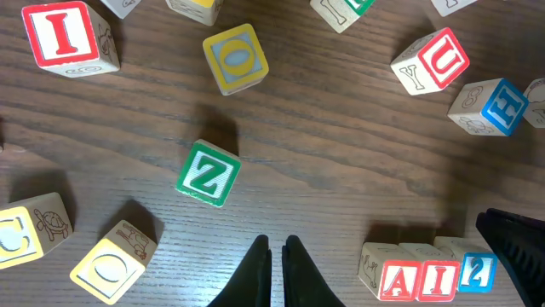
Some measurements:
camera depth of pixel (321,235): 20.8 centimetres
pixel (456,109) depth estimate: 20.9 centimetres
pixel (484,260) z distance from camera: 20.1 centimetres
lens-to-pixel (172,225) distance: 18.7 centimetres
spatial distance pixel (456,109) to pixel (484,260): 11.3 centimetres
